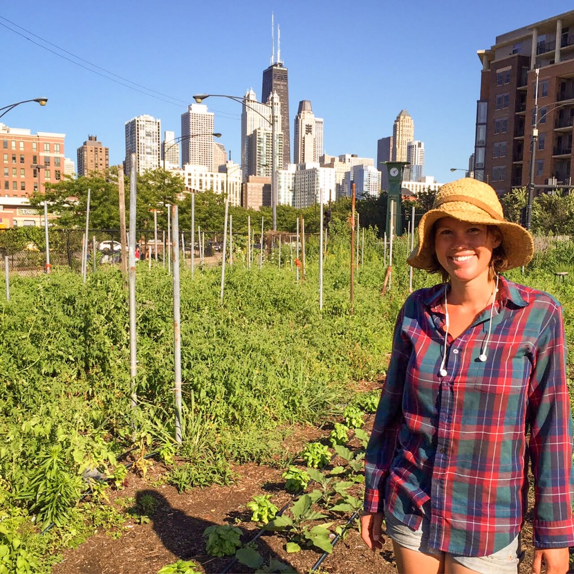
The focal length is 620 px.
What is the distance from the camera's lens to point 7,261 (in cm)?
1101

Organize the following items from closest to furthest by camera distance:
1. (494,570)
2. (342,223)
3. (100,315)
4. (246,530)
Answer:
(494,570)
(246,530)
(100,315)
(342,223)

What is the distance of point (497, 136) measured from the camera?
172ft

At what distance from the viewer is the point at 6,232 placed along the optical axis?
21.8 meters

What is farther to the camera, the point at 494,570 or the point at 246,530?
the point at 246,530

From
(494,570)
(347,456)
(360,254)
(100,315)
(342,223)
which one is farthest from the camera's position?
(342,223)

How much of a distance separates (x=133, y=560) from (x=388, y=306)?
9.18m

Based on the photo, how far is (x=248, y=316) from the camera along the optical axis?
9.12 meters

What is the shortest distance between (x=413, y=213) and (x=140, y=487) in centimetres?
1233

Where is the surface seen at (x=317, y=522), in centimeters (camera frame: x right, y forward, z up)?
(21, 421, -159)

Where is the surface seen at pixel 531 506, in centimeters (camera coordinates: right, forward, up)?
(176, 446, -158)

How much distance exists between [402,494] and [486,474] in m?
0.28

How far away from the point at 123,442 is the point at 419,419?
4.03 meters

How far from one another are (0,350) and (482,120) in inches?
2154

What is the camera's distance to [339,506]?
417 cm

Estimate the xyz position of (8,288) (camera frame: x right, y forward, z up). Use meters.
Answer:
(-4.63, 10.34, -0.02)

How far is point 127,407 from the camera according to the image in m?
5.23

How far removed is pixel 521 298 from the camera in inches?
77.7

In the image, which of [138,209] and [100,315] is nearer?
[100,315]

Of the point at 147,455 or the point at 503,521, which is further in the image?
the point at 147,455

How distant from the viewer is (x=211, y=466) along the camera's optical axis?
495 centimetres

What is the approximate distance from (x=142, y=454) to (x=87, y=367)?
6.23 feet

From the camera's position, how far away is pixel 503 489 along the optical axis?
1940mm
